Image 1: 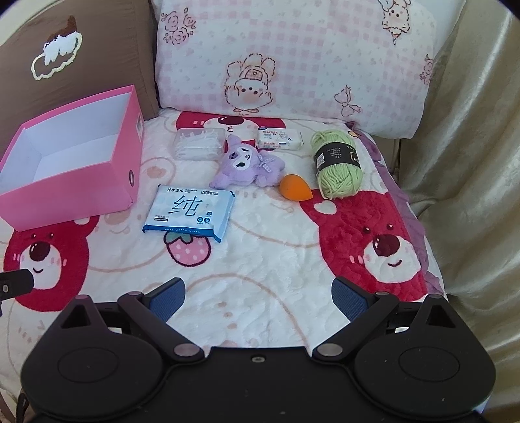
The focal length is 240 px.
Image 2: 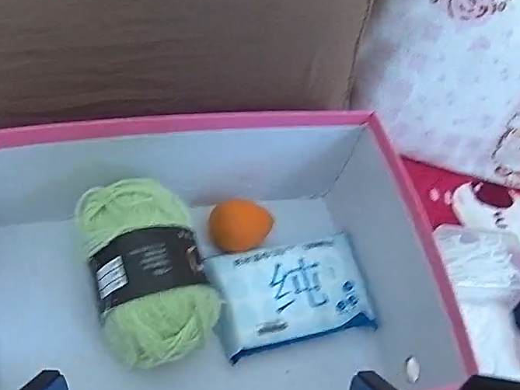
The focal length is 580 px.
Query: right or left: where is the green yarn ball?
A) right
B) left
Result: B
